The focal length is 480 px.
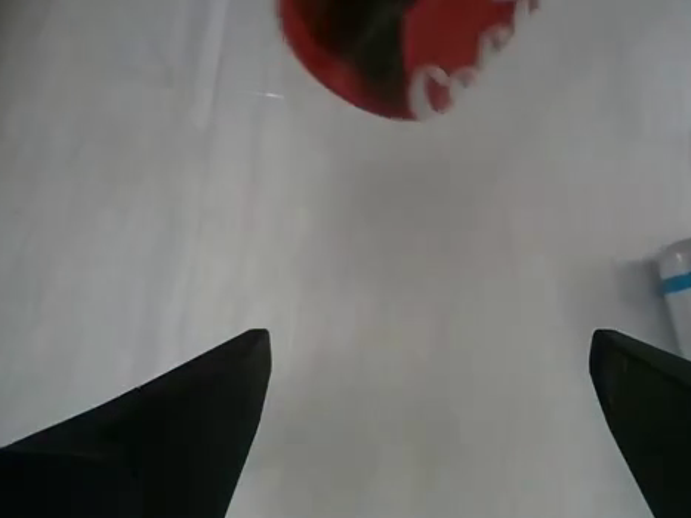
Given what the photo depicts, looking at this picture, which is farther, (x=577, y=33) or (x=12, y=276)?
(x=577, y=33)

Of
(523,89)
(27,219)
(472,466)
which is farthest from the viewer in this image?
(523,89)

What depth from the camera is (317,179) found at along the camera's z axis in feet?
0.733

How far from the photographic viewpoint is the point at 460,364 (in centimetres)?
20.5

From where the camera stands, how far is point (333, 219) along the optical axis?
21.9 cm

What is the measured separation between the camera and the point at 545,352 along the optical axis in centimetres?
20.7

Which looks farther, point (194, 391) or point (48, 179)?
point (48, 179)

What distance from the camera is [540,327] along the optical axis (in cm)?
21.0

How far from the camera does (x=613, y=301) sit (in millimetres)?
214

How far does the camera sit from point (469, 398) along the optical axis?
20.1 cm

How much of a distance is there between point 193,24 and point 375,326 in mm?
172

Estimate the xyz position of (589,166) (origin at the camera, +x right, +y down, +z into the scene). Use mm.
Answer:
(122, -46, 230)

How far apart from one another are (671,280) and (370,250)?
0.128 meters

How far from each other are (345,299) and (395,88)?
4.28 inches

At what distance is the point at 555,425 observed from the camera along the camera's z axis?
199 mm

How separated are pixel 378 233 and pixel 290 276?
1.72 inches

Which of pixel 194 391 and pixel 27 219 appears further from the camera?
pixel 27 219

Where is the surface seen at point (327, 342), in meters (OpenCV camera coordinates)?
(-0.007, 0.036, 0.206)

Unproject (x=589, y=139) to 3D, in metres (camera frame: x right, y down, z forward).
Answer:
(0.124, -0.060, 0.234)

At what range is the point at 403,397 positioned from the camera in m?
0.201

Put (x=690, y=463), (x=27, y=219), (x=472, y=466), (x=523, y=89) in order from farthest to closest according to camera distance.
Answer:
(x=523, y=89), (x=27, y=219), (x=472, y=466), (x=690, y=463)

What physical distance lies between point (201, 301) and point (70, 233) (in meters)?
0.064

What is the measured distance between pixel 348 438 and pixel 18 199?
0.175 meters
